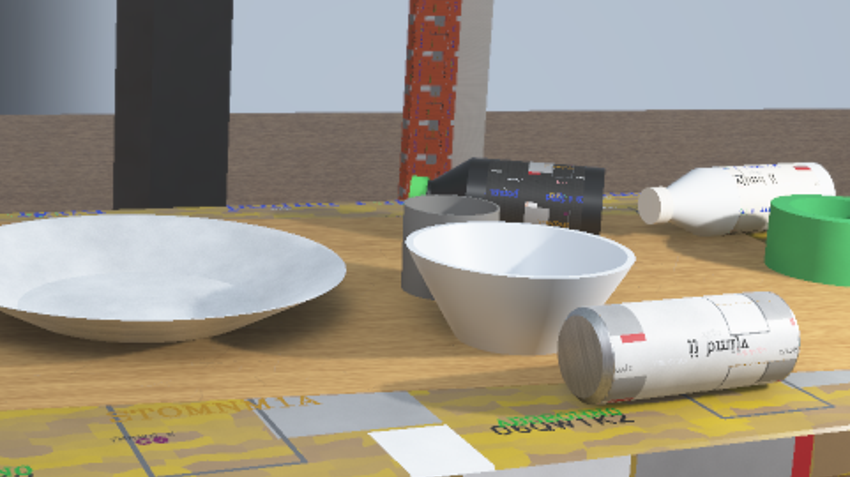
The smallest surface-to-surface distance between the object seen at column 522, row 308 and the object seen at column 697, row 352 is 1.1 in.
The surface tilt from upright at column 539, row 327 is 32 deg.
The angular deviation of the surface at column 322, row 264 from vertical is 61 deg.
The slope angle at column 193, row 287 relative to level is 0 deg.
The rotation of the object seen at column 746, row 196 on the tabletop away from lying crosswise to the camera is 29 deg.
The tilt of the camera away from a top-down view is 77 deg.
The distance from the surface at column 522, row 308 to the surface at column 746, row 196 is 16.4 in.
